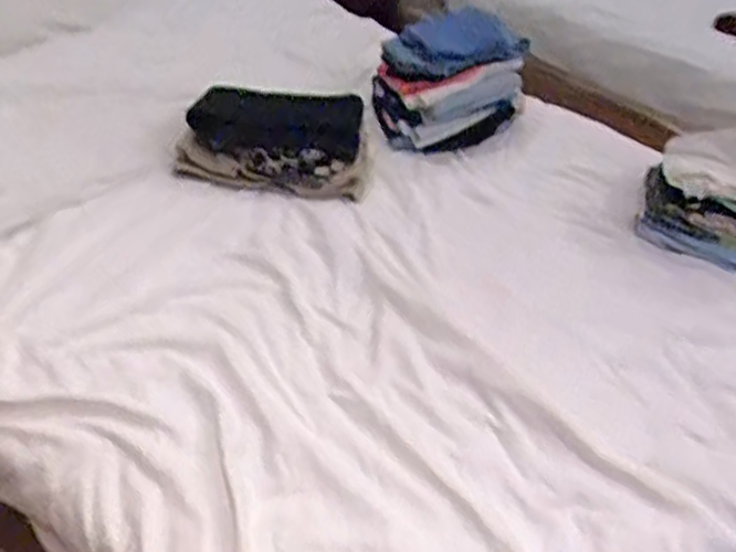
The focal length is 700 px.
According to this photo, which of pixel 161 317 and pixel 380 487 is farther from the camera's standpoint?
pixel 161 317

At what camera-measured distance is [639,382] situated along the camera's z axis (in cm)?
106.3

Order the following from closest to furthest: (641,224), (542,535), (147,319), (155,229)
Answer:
(542,535) → (147,319) → (155,229) → (641,224)

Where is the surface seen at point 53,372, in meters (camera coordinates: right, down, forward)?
(-0.421, 0.129, 0.938)

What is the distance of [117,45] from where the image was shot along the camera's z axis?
1519 mm

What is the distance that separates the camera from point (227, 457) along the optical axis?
881 mm

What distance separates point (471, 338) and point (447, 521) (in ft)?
0.966

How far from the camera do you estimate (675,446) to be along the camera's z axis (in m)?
0.971

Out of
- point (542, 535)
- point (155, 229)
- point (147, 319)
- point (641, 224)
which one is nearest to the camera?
point (542, 535)

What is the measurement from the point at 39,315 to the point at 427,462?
594 millimetres

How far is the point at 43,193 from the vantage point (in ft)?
3.972

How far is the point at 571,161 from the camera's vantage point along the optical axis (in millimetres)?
1445

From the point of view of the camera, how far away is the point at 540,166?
144.3cm

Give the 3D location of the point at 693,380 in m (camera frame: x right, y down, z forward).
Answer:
(0.501, 0.161, 1.079)

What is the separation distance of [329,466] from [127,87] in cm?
100.7

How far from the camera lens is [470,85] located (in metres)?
1.371

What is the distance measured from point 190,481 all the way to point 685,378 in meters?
0.749

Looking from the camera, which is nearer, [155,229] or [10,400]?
[10,400]

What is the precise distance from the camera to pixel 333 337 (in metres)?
1.058

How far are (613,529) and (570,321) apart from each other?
351mm

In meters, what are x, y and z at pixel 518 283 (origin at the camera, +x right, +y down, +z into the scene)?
(0.260, 0.012, 1.206)

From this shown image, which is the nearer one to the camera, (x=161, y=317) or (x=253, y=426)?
(x=253, y=426)

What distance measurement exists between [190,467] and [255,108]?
0.693 meters
